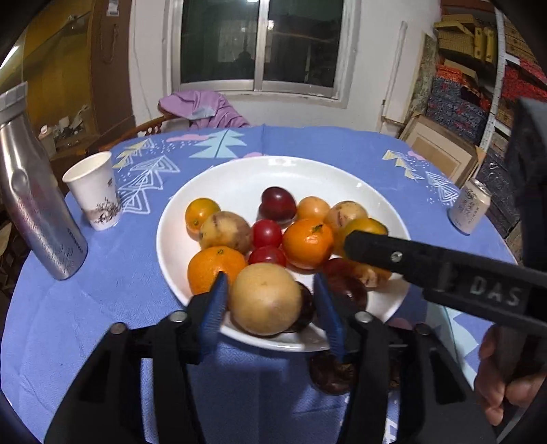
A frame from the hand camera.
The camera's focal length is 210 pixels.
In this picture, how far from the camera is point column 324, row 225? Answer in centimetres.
Point column 324, row 225 sits about 17.6 cm away.
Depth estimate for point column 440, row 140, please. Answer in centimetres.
About 90.9 cm from the camera.
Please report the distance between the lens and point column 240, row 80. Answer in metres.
1.115 m or so.
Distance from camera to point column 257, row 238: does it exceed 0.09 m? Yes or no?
Yes
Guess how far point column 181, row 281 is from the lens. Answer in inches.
It's 5.7 in away.
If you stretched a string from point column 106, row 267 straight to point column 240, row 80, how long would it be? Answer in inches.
Best guess: 53.6 in.
